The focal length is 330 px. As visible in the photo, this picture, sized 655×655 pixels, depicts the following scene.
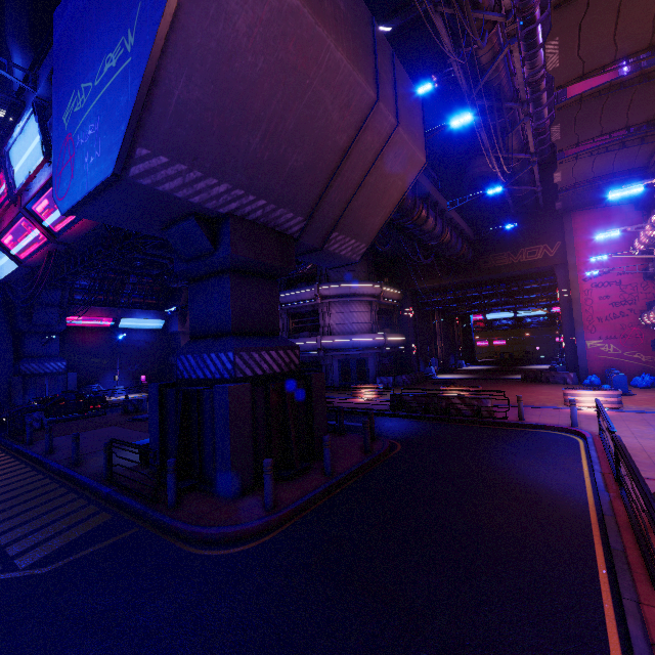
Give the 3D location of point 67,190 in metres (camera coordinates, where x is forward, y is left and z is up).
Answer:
(8.41, 6.69, 3.51)

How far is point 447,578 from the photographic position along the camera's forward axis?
201 inches

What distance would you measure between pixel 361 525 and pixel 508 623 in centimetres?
302

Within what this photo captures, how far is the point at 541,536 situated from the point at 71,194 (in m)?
12.8

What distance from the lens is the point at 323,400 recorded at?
1112 cm

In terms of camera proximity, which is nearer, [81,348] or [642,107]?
[642,107]

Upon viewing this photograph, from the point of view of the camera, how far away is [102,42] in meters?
7.27

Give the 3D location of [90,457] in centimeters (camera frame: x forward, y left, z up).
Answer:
(1196, 865, -477)

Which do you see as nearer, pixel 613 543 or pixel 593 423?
pixel 613 543

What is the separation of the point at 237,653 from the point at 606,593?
16.7ft

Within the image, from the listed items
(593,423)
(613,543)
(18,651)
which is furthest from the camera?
(593,423)

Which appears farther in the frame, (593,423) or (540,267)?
(540,267)

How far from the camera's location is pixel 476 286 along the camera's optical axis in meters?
33.5

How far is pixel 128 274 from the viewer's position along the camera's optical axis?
1265 inches

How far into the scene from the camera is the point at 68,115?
8.52 m

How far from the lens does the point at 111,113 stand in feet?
22.7

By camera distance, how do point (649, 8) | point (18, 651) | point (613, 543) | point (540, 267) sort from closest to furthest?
point (18, 651)
point (613, 543)
point (649, 8)
point (540, 267)

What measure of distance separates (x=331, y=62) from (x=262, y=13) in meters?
2.10

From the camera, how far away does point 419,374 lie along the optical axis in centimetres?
3105

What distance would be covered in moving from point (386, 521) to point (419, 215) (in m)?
16.3

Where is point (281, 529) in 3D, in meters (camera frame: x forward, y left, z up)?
(6.77, 0.94, -4.18)

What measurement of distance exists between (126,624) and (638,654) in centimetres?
625

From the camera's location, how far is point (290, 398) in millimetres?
9875
